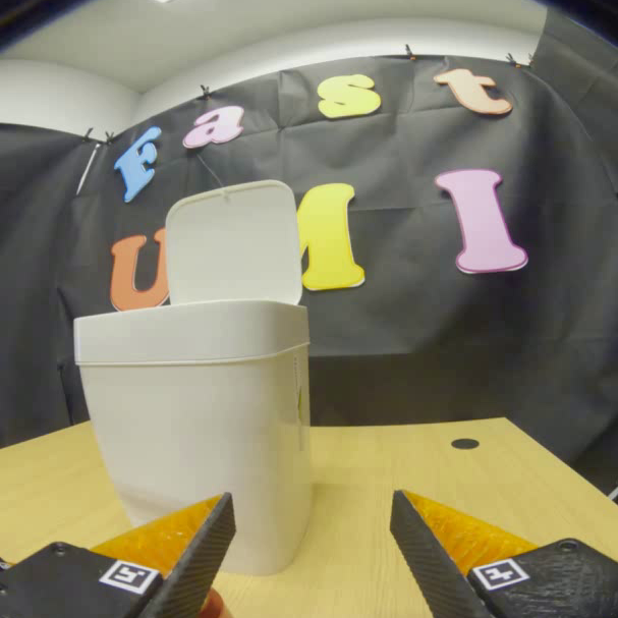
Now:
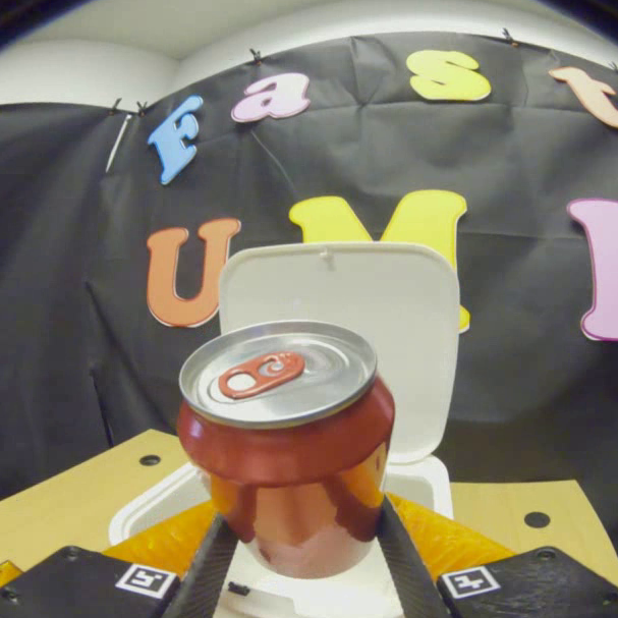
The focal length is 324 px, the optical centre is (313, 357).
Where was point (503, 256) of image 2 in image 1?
[387, 224]
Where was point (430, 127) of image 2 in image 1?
[331, 139]
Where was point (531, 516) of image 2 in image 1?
[459, 441]
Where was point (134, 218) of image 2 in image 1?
[101, 230]
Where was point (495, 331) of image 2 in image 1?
[386, 280]
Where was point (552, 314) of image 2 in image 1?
[431, 260]
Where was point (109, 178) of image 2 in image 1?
[80, 198]
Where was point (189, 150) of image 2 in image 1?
[148, 172]
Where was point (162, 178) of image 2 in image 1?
[125, 197]
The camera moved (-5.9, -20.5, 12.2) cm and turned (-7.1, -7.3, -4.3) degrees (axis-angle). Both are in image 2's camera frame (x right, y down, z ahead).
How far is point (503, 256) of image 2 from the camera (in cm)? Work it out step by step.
Same point in image 1: (387, 224)
Lens distortion: too large to triangulate
Estimated depth ≈ 46.7 cm
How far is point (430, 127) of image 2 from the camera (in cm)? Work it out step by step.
Same point in image 1: (331, 139)
Lens distortion: too large to triangulate
Estimated depth ≈ 46.8 cm
